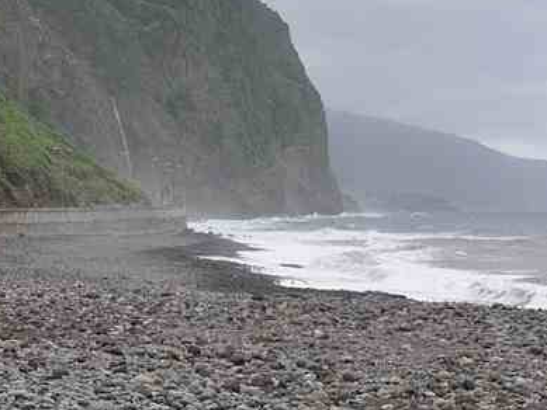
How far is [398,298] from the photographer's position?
21946 millimetres

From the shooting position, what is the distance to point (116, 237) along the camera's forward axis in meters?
55.3

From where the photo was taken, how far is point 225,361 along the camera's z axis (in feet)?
37.1

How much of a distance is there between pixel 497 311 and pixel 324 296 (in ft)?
14.2

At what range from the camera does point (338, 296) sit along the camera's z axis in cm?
2152

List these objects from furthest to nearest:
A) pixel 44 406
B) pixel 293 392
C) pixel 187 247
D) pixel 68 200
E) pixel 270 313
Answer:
1. pixel 68 200
2. pixel 187 247
3. pixel 270 313
4. pixel 293 392
5. pixel 44 406

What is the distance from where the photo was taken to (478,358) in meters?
12.3

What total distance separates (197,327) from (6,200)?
4344 cm

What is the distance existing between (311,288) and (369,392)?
15.0 metres

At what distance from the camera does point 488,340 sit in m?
14.1

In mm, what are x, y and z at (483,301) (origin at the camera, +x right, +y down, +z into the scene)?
(5713, 2621, 25560)

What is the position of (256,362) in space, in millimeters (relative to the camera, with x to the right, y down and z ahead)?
(-196, 1880, 11271)

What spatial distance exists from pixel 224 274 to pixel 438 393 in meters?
19.1

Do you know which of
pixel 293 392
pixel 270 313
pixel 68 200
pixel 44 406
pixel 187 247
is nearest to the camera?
pixel 44 406

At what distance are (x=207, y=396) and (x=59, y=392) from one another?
1351mm

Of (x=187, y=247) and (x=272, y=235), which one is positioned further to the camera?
(x=272, y=235)

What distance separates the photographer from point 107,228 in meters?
61.1

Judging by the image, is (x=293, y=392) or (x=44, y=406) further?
(x=293, y=392)

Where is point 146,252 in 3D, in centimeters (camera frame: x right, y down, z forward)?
(-536, 206, 4145)

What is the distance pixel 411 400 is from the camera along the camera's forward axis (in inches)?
380

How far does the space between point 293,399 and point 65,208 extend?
5111 centimetres

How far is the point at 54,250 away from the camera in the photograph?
3888 centimetres

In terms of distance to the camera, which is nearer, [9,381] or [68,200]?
[9,381]
